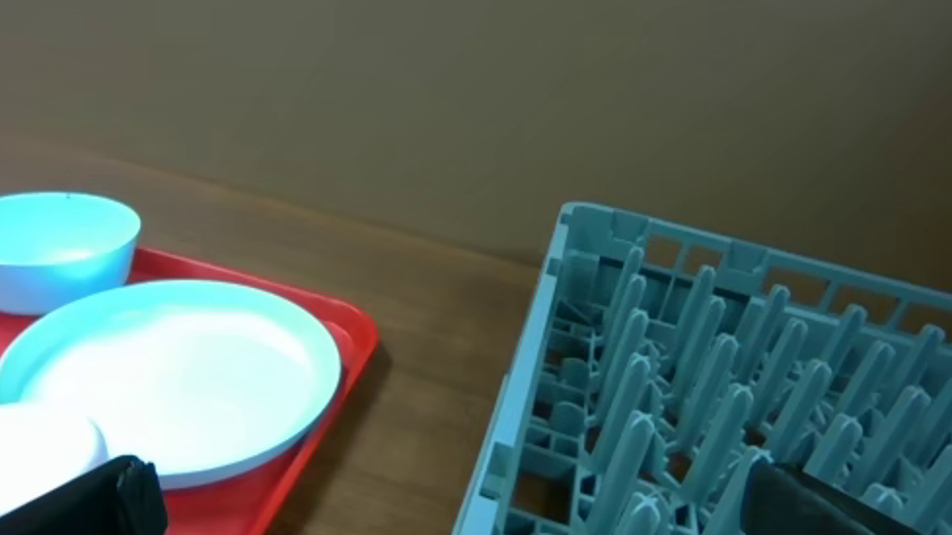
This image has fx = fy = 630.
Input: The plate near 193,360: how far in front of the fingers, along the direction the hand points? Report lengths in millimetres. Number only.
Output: 263
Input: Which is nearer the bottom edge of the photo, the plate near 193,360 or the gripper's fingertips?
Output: the gripper's fingertips
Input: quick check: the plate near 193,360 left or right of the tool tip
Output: left
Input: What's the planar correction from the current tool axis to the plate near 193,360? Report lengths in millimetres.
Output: 166 to the left, 153 down
